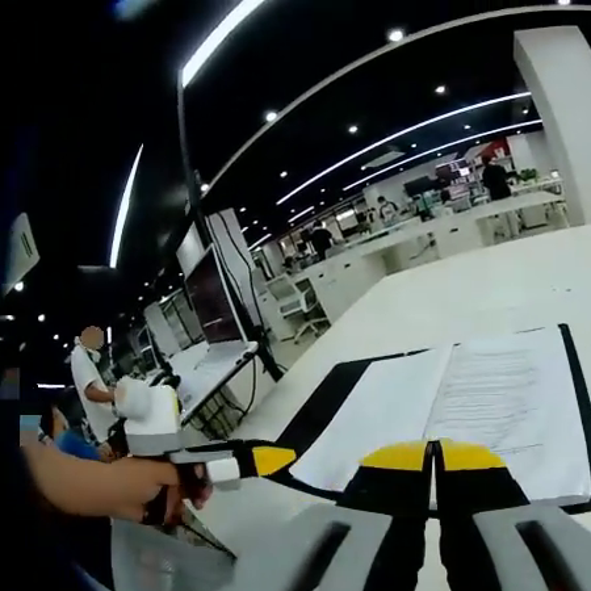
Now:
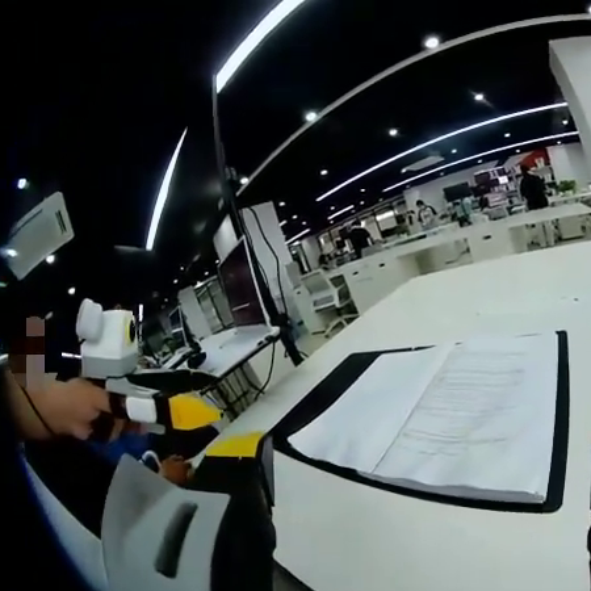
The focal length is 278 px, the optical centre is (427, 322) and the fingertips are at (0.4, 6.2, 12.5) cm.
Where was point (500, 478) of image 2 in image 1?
[548, 486]
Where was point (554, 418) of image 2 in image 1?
[580, 415]
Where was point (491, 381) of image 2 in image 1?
[505, 383]
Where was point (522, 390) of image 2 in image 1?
[539, 390]
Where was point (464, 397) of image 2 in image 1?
[480, 403]
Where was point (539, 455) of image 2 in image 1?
[577, 455]
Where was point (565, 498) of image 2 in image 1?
out of view
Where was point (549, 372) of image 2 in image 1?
[562, 368]
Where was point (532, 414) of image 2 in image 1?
[557, 414]
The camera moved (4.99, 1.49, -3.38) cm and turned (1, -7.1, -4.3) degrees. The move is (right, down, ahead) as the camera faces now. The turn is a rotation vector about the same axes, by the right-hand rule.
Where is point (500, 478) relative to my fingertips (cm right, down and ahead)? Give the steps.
Same point in image 1: (548, 486)
Lens distortion: too large to triangulate
Estimated depth ~ 21.5 cm
Right of the camera ~ 6.5 cm
Down from the camera ~ 14.0 cm
Offset = (right, down, depth) - fingertips = (6.5, 14.0, 21.5) - (0.4, 6.2, 12.5) = (6.1, 7.8, 9.0) cm
Between the fingers? no
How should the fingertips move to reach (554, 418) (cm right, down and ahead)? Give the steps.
Same point in image 1: (580, 415)
Lens distortion: too large to triangulate
Estimated depth ~ 26.3 cm
Right of the camera ~ 13.6 cm
Down from the camera ~ 10.3 cm
Offset = (right, down, depth) - fingertips = (13.6, 10.3, 26.3) - (0.4, 6.2, 12.5) = (13.2, 4.1, 13.8) cm
Between the fingers? no
